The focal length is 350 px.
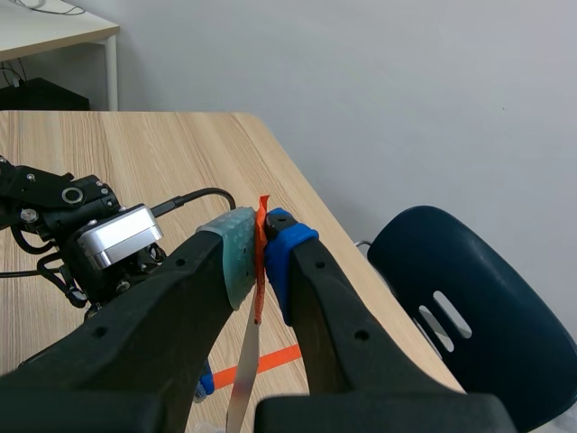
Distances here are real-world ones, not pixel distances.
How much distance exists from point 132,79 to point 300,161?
714mm

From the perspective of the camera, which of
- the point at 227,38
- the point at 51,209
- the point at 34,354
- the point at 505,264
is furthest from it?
the point at 227,38

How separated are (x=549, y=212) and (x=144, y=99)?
1.41 m

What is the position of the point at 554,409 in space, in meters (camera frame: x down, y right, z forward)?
(0.306, 0.410, 0.548)

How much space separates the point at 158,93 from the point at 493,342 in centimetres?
129.7

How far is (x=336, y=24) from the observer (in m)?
0.95

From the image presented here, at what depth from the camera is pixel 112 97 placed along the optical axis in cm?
134.7

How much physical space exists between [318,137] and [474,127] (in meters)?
0.46

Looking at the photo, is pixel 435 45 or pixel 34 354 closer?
pixel 34 354

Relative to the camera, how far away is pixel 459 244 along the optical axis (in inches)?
28.06

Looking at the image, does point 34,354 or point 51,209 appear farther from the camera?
point 34,354

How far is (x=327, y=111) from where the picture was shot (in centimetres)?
109.6

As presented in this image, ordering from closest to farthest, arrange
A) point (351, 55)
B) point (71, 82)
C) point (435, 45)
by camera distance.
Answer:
point (435, 45) < point (351, 55) < point (71, 82)

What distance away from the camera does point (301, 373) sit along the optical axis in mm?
483

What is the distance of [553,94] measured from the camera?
32.50 inches

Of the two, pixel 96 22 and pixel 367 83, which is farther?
pixel 96 22

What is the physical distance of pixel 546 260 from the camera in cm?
103.8

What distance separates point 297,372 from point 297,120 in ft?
2.79

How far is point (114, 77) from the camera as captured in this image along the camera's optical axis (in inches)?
51.11

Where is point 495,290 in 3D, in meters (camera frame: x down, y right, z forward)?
(0.145, 0.383, 0.666)

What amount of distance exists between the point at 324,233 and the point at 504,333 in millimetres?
381

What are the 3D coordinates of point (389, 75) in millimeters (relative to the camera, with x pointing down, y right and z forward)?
(-384, 261, 968)

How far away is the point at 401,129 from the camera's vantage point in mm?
1031
